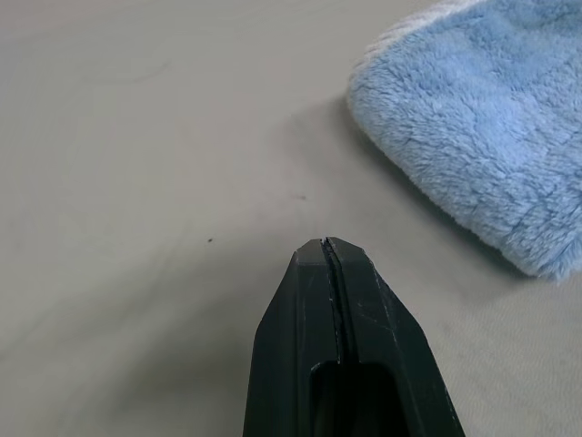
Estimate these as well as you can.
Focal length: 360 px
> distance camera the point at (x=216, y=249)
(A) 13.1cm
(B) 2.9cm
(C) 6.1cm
(A) 13.1cm
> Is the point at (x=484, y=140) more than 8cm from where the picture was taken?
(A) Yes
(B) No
(A) Yes
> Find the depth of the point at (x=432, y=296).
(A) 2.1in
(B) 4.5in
(B) 4.5in
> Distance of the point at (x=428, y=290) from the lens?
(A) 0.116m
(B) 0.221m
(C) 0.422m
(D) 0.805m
(A) 0.116m
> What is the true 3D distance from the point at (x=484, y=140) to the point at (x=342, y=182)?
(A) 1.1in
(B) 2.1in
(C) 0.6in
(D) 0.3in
(B) 2.1in
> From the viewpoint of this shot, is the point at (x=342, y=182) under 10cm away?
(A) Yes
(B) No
(B) No
